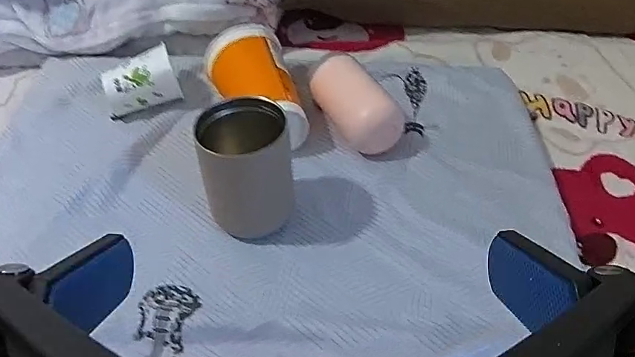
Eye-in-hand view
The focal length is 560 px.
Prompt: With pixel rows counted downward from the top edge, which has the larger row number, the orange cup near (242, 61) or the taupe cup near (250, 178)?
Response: the taupe cup

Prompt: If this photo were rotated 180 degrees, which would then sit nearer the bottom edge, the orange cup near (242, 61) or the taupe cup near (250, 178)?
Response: the orange cup

